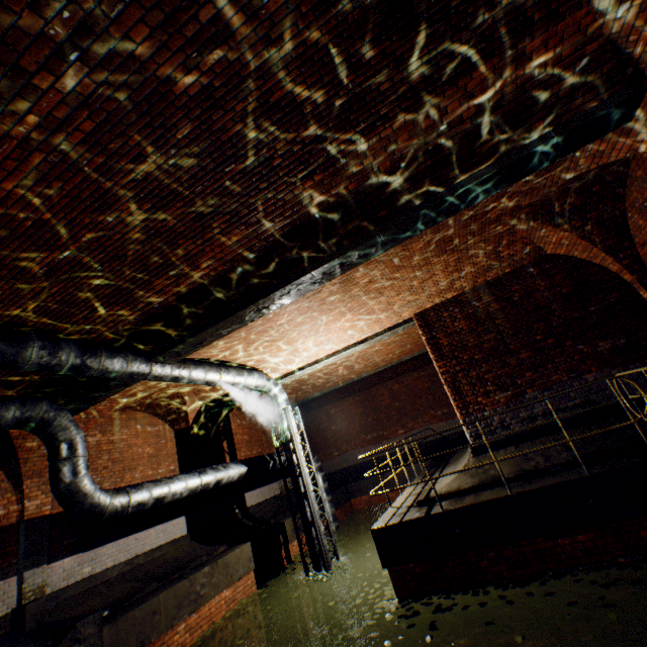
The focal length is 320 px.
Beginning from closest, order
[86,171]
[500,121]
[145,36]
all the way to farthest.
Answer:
[145,36] → [86,171] → [500,121]

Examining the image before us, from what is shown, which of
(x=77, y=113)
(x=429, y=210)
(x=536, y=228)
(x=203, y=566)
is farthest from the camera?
(x=203, y=566)

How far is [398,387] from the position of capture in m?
18.9

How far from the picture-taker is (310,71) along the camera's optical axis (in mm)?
3055

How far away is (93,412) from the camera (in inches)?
333

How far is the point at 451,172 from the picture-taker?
448 centimetres

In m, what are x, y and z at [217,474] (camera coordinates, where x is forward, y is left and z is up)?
(9.16, 2.99, -4.28)

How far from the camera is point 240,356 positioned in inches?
361

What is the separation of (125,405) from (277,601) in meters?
7.43

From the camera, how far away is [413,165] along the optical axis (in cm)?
428

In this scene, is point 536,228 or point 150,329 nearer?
point 150,329

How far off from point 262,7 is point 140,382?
7.97 m

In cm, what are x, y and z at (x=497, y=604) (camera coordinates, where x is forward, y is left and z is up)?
(545, -294, -473)

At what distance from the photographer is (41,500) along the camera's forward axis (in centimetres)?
751

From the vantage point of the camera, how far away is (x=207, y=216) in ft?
13.9

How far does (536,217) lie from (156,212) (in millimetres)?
7267

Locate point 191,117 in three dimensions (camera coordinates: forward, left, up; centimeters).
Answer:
(309, 126, 197)

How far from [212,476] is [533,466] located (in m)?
7.80

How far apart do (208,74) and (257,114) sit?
1.85 ft

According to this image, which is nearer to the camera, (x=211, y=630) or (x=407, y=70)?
(x=407, y=70)

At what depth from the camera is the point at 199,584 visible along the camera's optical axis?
7.77 m

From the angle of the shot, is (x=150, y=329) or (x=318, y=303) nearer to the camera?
(x=150, y=329)

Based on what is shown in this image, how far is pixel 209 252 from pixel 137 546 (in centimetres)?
920
